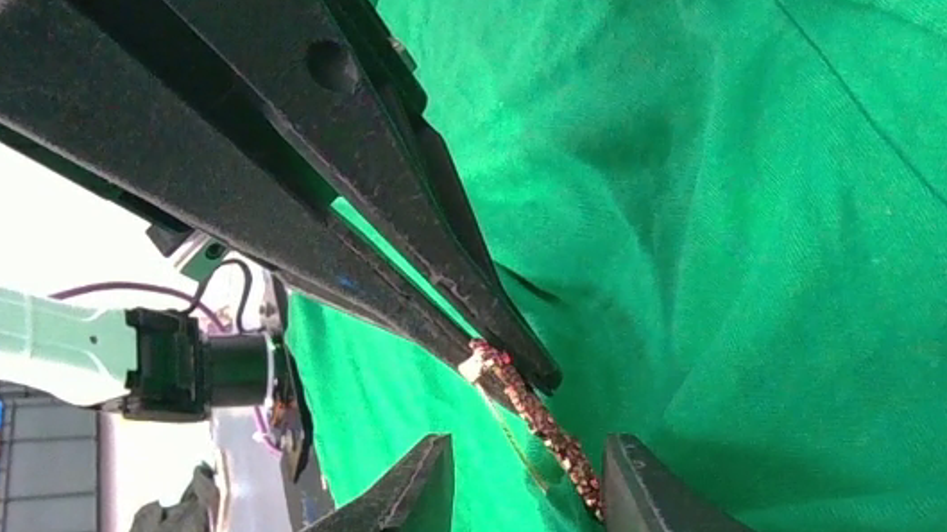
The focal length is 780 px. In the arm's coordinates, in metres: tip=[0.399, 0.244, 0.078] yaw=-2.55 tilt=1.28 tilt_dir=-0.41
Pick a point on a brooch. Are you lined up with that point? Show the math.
Brooch: pixel (550, 425)
Going straight down, the gripper lands at: (734, 437)
Gap right in the picture ~ -0.004 m
Gap up in the picture ~ 0.004 m
Picture right, in the arm's axes = (cos(yaw), sin(yaw)) = (cos(-2.55), sin(-2.55)) = (-0.830, -0.558)
Picture up, in the arm's axes = (-sin(yaw), cos(yaw)) = (0.558, -0.830)
Move = gap right * picture right + gap up * picture up = -0.004 * (-0.830, -0.558) + 0.004 * (0.558, -0.830) = (0.006, -0.001) m
Target = tip + move = (0.399, 0.244) + (0.006, -0.001) = (0.405, 0.243) m
Length of the move = sqrt(0.006**2 + (-0.001)**2) = 0.006 m
Lined up (within 0.02 m)? 0.006 < 0.02, so yes
